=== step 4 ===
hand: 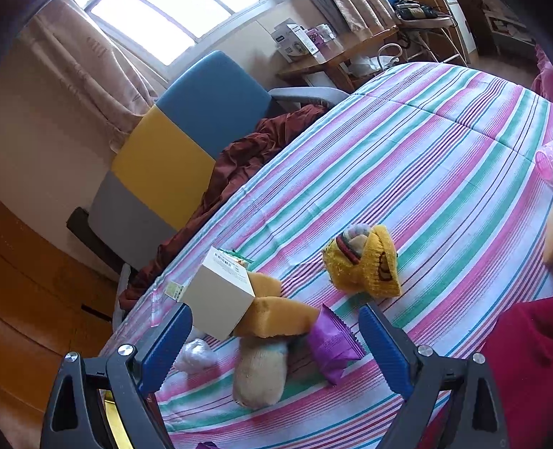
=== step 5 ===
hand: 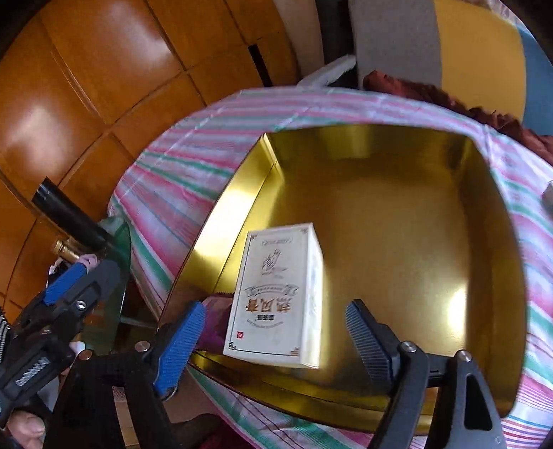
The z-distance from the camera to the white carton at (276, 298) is 5.1 in.
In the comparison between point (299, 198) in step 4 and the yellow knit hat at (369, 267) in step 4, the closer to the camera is the yellow knit hat at (369, 267) in step 4.
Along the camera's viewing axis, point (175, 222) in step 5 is 12.3 in out.
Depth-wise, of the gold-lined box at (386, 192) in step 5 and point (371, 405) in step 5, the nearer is point (371, 405) in step 5.
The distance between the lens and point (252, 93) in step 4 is 32.1 in.
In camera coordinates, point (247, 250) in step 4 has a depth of 13.2 in.
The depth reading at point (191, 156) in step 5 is 17.5 in.
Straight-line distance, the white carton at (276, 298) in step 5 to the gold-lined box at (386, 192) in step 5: 6.8 in.
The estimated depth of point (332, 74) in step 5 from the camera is 24.5 in.
